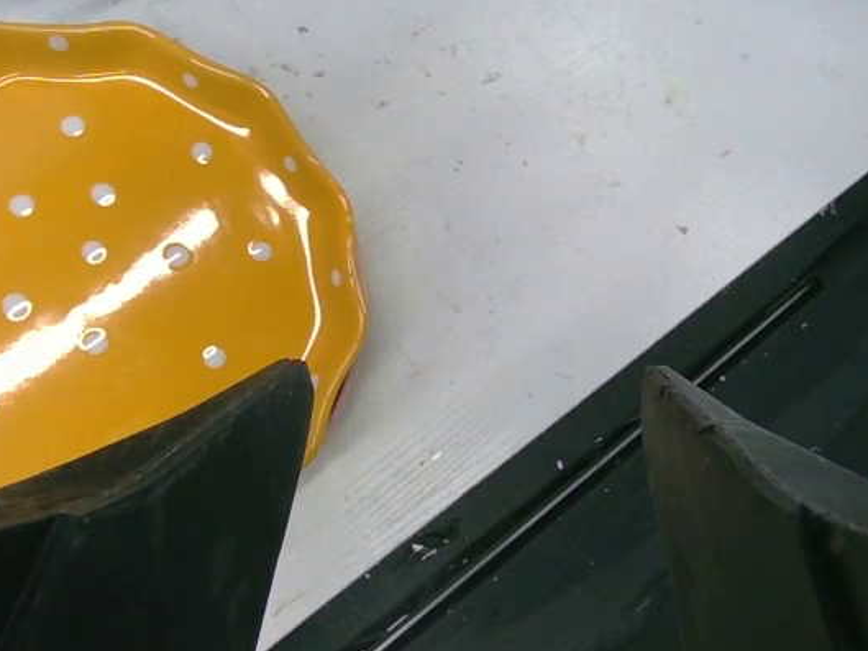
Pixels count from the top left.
[request] Distance the end effector must still advance to draw level with the orange white-dotted scalloped plate at (79, 213)?
A: 103 mm
B: 928 mm
C: 214 mm
D: 446 mm
[reply] A
[request] Relative to my gripper, is the orange white-dotted scalloped plate at (79, 213) on the left or the right?
A: left
B: right
[reply] A
